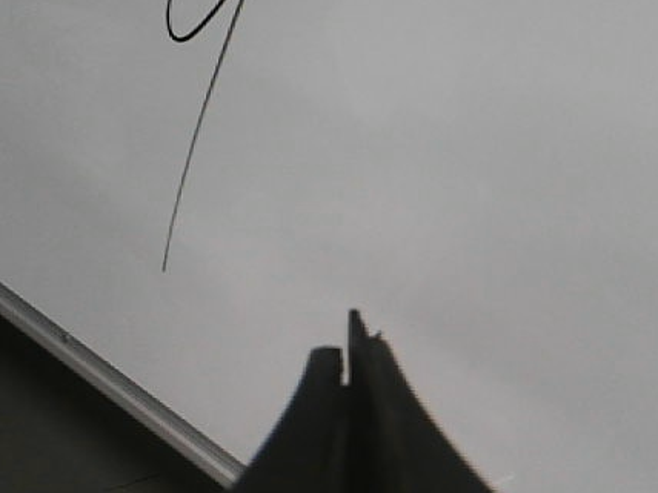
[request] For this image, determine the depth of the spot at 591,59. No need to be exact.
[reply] 32 cm
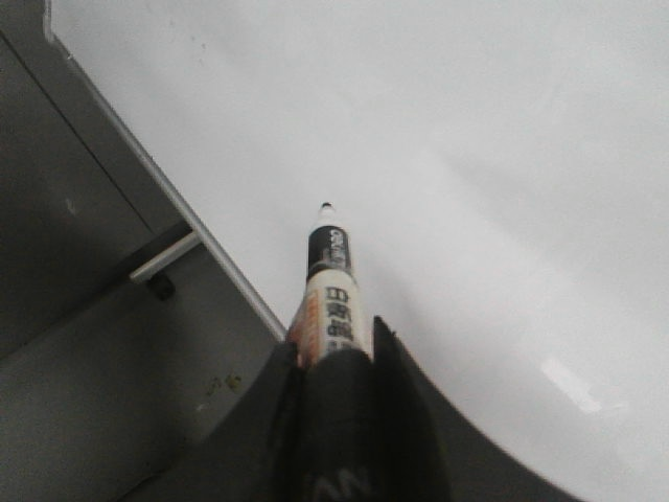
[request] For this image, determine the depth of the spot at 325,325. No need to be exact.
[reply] 12 cm
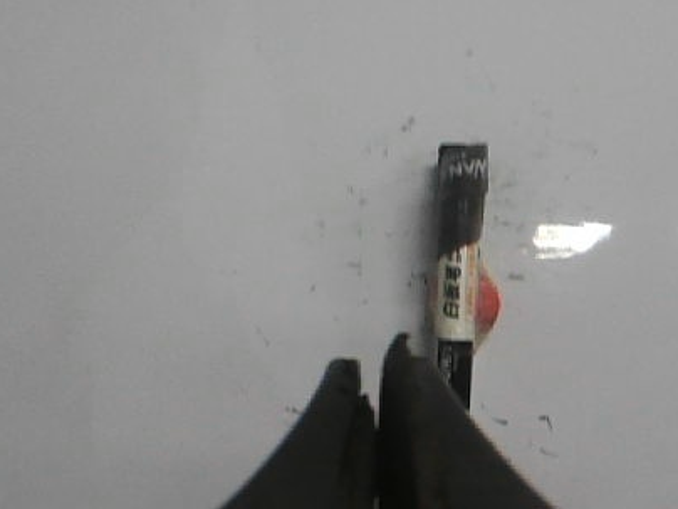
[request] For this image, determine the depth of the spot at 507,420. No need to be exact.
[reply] 34 cm
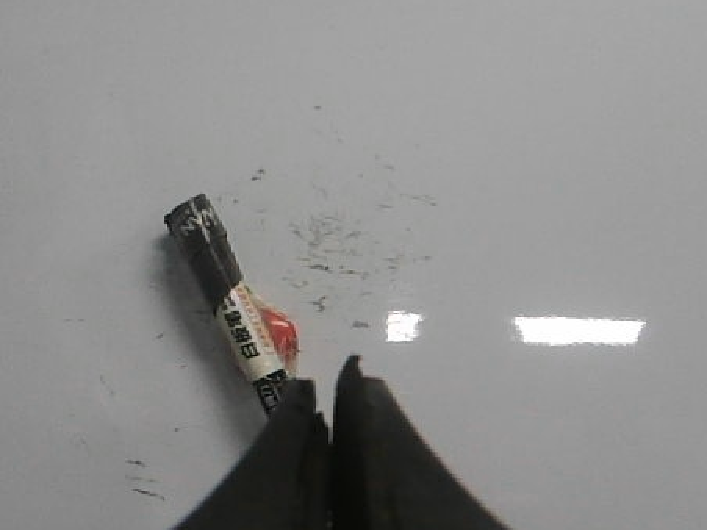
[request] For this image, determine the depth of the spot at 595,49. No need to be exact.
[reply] 36 cm
